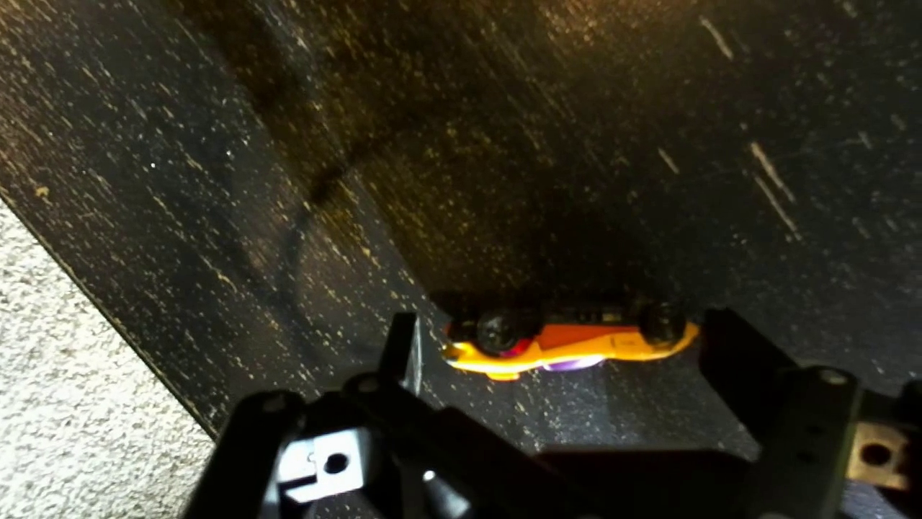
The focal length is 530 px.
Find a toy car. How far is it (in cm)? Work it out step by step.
Pixel: (510, 341)
Edges: (445, 347), (696, 337)
Apparent size = sqrt((696 - 445)^2 + (347 - 337)^2) = 251 px
Actual size: about 7.5 cm
Distance = focal length * actual size / apparent size = 530 * 7.5 / 251 = 15.8 cm
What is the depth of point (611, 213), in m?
0.166
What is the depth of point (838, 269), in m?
0.167
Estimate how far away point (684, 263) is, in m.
0.167
